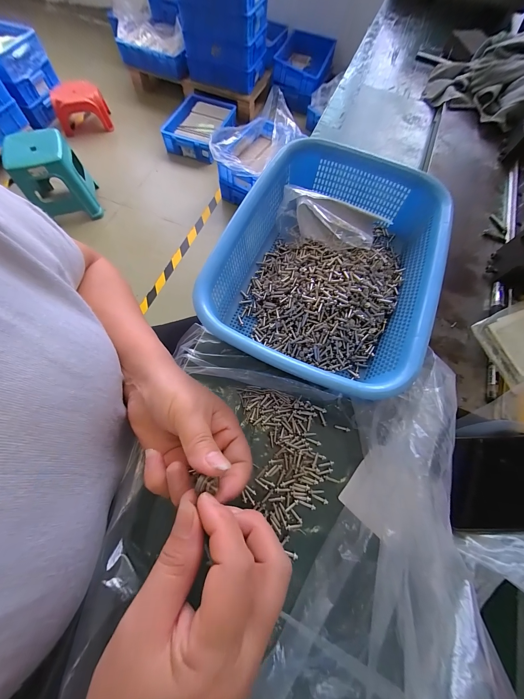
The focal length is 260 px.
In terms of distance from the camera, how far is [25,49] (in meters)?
1.448

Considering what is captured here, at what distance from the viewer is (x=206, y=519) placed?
152 millimetres

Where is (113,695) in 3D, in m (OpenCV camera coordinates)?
(-0.067, 0.157, 0.117)

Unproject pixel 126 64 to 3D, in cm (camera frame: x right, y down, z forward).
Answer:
(-96.4, -202.7, 182.7)

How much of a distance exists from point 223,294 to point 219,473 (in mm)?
175

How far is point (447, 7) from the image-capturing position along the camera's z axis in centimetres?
58.8

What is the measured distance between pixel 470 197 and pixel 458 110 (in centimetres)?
20.5

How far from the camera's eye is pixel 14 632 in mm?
135

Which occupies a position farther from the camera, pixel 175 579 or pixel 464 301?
pixel 464 301

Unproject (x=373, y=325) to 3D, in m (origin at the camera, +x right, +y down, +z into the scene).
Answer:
(0.121, -0.027, 0.279)

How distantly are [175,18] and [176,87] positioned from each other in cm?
47.6

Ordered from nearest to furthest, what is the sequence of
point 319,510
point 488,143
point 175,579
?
1. point 175,579
2. point 319,510
3. point 488,143

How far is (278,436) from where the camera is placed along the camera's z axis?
25.2 centimetres

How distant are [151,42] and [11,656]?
2754 millimetres

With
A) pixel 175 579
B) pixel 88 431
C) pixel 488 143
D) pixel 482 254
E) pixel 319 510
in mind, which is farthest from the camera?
pixel 488 143

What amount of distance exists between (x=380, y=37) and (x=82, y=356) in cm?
84.3

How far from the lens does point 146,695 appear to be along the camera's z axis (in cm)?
11.2

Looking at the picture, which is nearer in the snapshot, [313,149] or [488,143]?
[313,149]

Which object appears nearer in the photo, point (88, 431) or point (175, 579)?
point (175, 579)

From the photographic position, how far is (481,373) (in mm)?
273

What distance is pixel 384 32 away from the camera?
0.548 meters

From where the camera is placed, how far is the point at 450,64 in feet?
1.569

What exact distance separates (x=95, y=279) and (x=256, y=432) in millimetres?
255
